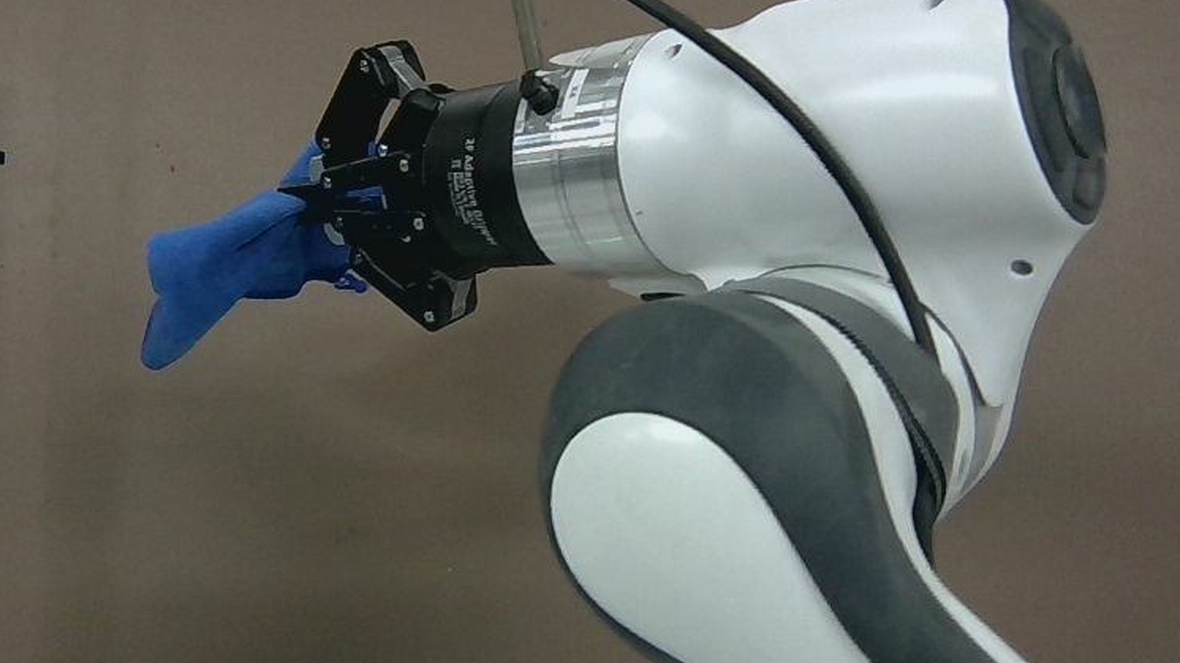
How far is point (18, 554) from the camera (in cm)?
82.2
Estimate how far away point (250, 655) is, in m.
0.828
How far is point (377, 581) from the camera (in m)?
0.835
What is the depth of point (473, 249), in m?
0.431
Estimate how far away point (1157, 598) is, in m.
0.836
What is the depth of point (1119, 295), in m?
0.850
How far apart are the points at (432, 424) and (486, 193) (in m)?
0.465
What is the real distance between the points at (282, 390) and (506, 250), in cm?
47.0
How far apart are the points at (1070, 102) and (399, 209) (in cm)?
27.8
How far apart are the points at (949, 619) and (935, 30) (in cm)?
15.6
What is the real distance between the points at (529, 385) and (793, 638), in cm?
58.8
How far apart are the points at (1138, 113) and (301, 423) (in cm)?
71.1
